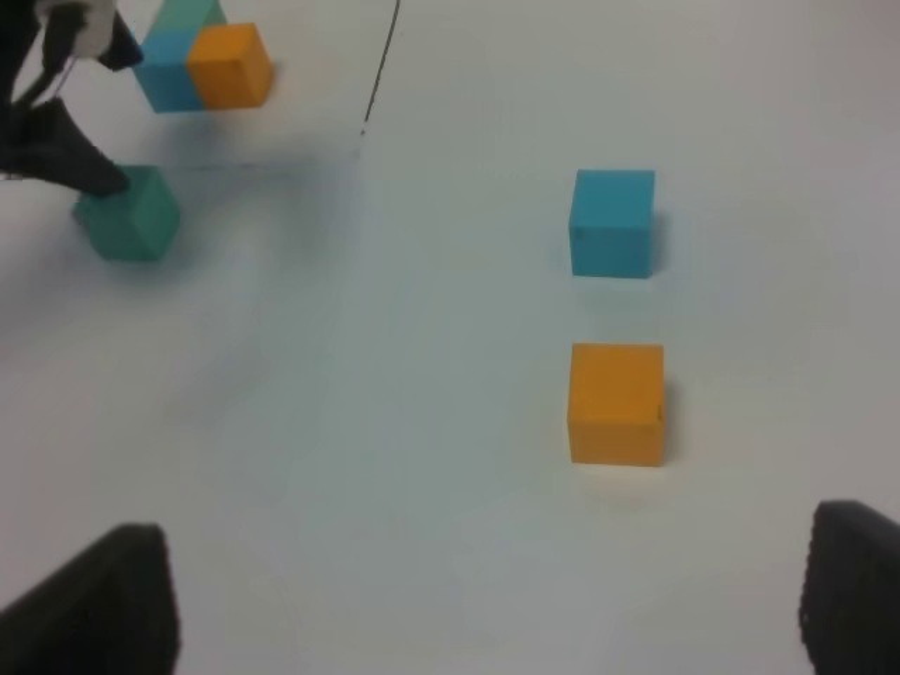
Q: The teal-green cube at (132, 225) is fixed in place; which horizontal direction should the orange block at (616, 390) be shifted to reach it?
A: left
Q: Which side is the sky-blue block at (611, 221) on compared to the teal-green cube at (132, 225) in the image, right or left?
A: right
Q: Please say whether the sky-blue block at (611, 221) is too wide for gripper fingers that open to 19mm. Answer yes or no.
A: yes
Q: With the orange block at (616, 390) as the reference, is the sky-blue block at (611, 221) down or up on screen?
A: up
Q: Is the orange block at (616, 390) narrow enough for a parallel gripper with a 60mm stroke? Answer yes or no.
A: yes
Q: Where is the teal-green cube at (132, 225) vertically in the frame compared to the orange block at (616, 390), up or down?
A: up
